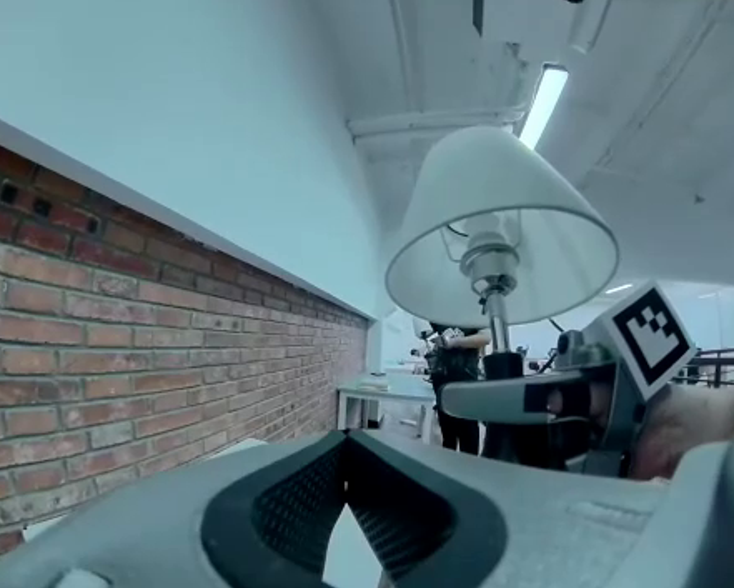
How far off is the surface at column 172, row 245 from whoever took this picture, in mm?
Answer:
That's 581 mm.
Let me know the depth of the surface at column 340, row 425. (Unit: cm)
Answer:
Looks like 200.4 cm.
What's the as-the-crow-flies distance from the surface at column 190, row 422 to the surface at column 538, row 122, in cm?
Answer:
My estimate is 282.2 cm.
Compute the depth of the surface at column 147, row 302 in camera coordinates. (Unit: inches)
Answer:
19.9 in.
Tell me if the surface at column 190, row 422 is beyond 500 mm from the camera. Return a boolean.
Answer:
True
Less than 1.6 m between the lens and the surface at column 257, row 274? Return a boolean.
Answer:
True
